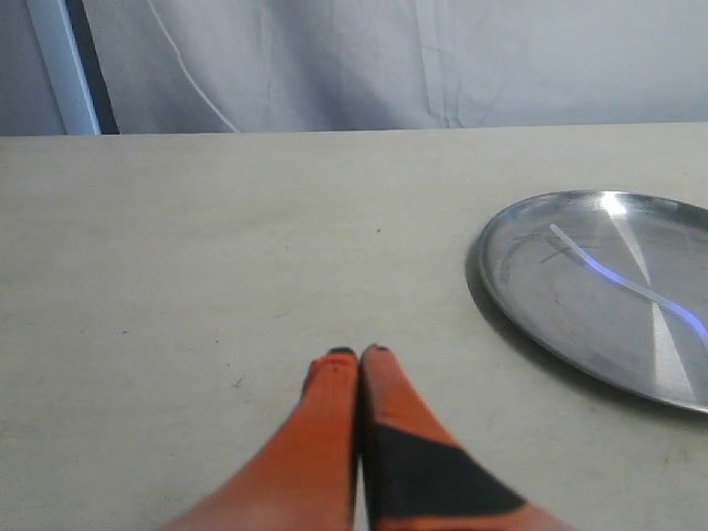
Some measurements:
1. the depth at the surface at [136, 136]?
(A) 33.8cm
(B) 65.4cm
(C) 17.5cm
(B)
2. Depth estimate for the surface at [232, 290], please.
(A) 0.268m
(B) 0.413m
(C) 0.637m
(B)
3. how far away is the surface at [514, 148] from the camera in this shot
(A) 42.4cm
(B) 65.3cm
(B)
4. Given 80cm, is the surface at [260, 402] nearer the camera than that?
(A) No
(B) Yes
(B)
